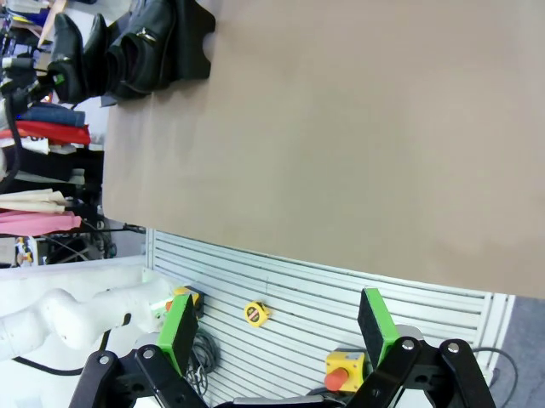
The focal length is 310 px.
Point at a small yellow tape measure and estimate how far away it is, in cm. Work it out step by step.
Pixel: (256, 314)
Edges: (247, 304), (264, 321)
Size in the image = √((264 − 247)² + (321 − 304)²) = 24 px
Physical size ≈ 5.8 cm
Distance = focal length × physical size ÷ size in the image = 310 × 5.8 ÷ 24 = 74.9 cm
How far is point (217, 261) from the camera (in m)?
0.813
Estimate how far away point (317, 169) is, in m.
0.483
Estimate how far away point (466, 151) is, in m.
0.349
